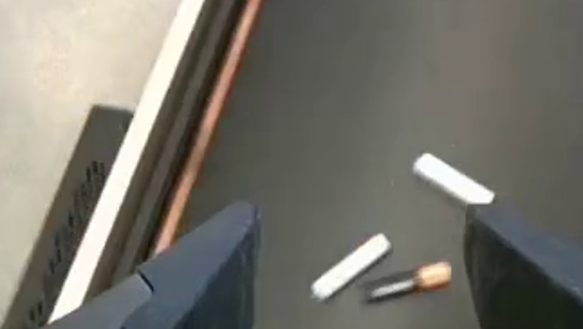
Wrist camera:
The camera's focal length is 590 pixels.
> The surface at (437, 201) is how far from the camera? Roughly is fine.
12 inches.
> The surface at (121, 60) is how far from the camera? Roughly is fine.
57 inches.
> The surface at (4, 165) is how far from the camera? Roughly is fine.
56 inches.
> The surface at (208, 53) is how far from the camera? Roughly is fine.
15 inches.
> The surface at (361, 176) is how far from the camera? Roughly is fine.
13 inches.
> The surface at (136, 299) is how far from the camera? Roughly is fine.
3 inches.
